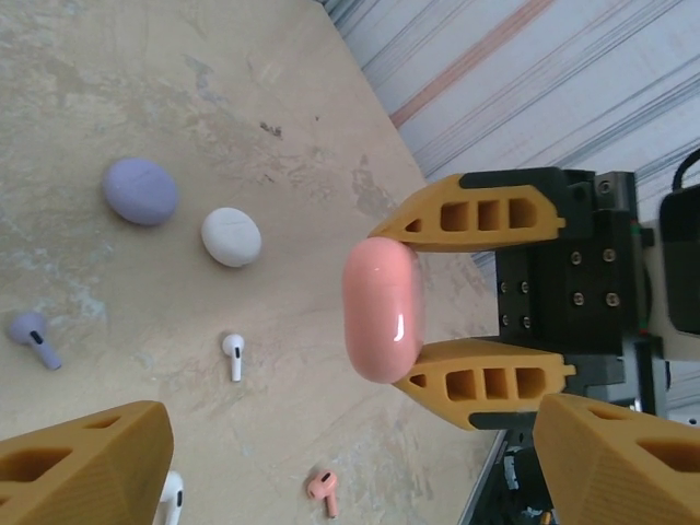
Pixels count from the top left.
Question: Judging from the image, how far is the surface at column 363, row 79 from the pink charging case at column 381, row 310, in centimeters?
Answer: 68.7

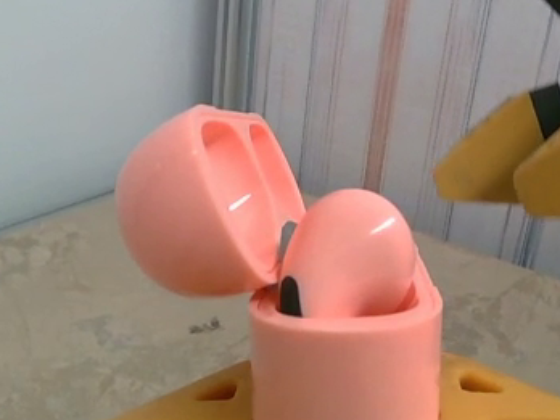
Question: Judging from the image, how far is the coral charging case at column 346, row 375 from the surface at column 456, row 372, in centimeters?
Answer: 2.6

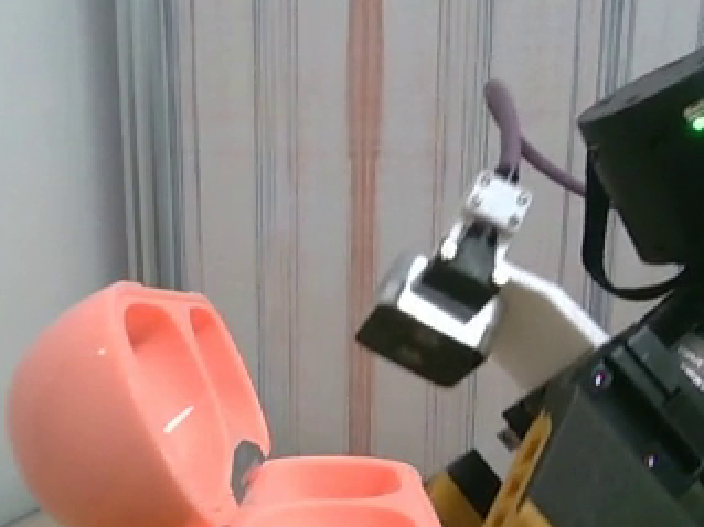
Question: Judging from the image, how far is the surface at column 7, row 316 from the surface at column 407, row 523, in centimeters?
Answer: 86.8

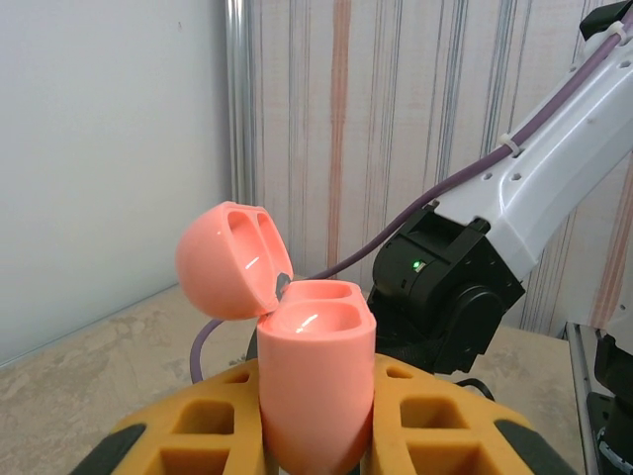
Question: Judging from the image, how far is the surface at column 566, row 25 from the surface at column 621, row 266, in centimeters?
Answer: 39.9

